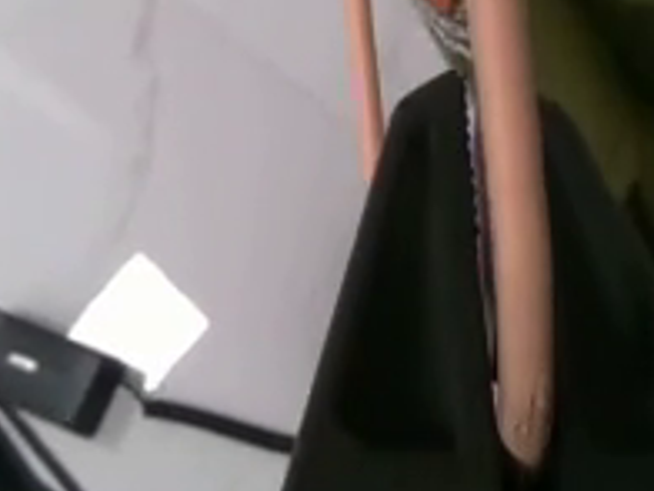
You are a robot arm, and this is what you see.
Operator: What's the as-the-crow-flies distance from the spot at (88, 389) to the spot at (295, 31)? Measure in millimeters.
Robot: Around 519 mm
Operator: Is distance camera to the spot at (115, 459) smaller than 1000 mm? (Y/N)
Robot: N
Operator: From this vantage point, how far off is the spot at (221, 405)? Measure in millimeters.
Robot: Around 1260 mm
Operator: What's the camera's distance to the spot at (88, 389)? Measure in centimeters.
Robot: Around 129.1 cm
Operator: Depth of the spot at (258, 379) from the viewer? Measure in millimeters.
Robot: Around 1253 mm
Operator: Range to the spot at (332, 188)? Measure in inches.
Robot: Around 51.2 in
